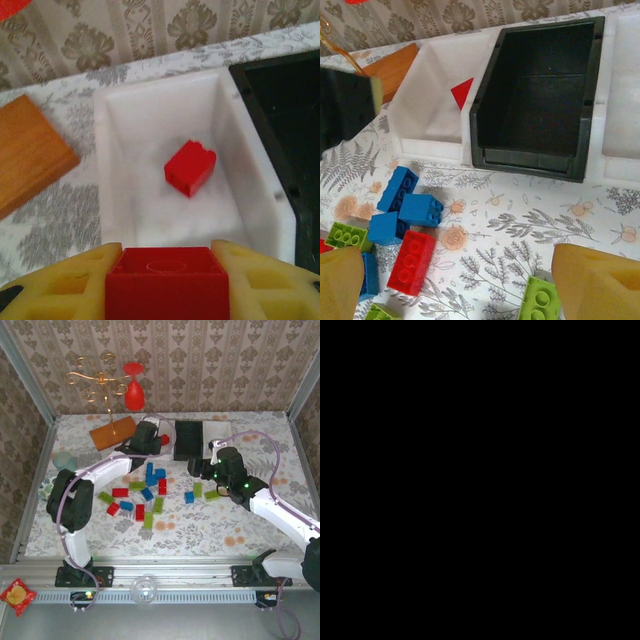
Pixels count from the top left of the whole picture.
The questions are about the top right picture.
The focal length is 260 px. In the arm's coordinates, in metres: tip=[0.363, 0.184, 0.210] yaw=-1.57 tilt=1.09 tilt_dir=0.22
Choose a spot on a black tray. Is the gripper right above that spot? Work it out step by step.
Black tray: pixel (539, 86)
Where the gripper would land: (533, 305)
Gap right in the picture ≈ 0.057 m
Gap up in the picture ≈ 0.266 m
Picture right, in the arm's axes = (cos(yaw), sin(yaw)) = (cos(-1.57), sin(-1.57)) = (0.001, -1.000)
Picture up, in the arm's axes = (-sin(yaw), cos(yaw)) = (1.000, 0.001)
Move = gap right × picture right + gap up × picture up = 0.057 × (0.001, -1.000) + 0.266 × (1.000, 0.001) = (0.266, -0.057) m
Target = tip + move = (0.363, 0.184) + (0.266, -0.057) = (0.629, 0.127) m
Distance to move = √(0.266² + (-0.057)²) = 0.272 m
Lined up (within 0.02 m)? 0.272 ≥ 0.02, so no
